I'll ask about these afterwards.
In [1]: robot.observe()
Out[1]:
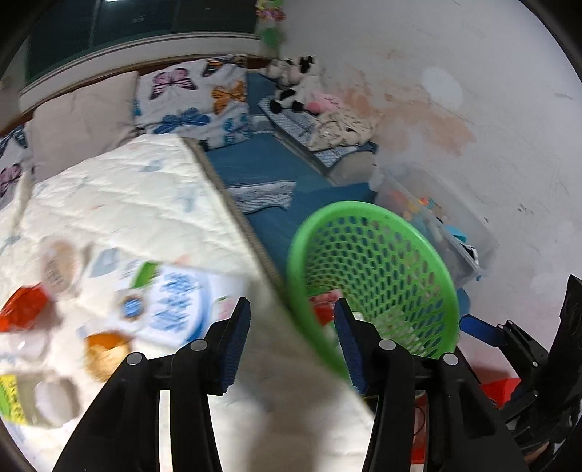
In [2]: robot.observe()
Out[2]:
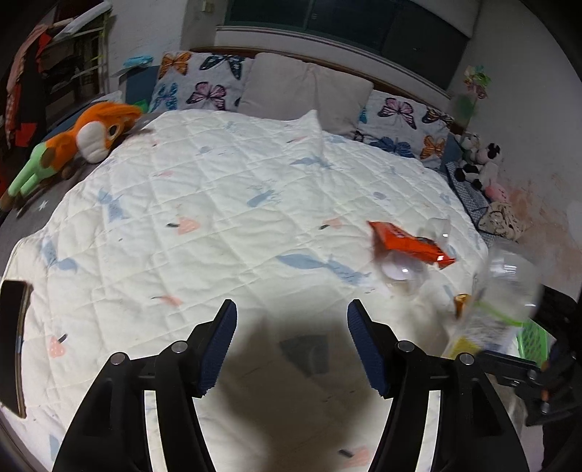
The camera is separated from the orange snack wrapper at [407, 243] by 7.9 inches.
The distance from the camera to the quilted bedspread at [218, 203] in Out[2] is 10.3 inches.
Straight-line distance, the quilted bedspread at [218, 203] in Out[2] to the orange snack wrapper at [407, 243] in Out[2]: 8.6 inches.
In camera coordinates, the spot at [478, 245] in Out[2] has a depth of 13.5 inches.
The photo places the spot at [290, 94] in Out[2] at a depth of 33.8 inches.
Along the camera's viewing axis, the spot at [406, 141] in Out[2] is 36.8 inches out.
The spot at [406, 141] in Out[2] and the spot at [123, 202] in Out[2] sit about 46.3 inches from each other.
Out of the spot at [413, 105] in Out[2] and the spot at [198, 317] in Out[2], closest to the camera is the spot at [198, 317] in Out[2].
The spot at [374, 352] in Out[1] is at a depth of 2.9 inches.
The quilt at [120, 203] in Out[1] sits 9.7 inches from the camera.
